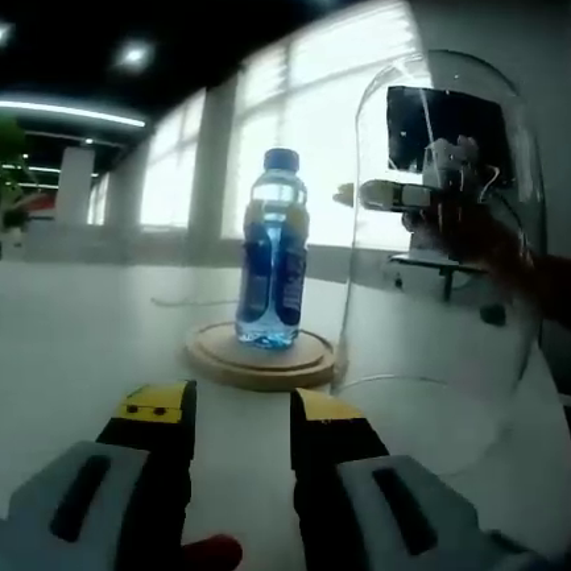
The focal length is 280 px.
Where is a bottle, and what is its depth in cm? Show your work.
Position in the image: (276, 215)
Edges: (266, 347), (282, 149)
Size in pixels = sqrt((282 - 266)^2 + (347 - 149)^2) = 199 px
Physical size ≈ 20.5 cm
Distance from the camera = focal length * physical size / size in pixels = 280 * 20.5 / 199 = 28.8 cm
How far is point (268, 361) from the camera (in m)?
0.255
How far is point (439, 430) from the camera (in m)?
0.155
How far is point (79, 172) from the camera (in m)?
4.066
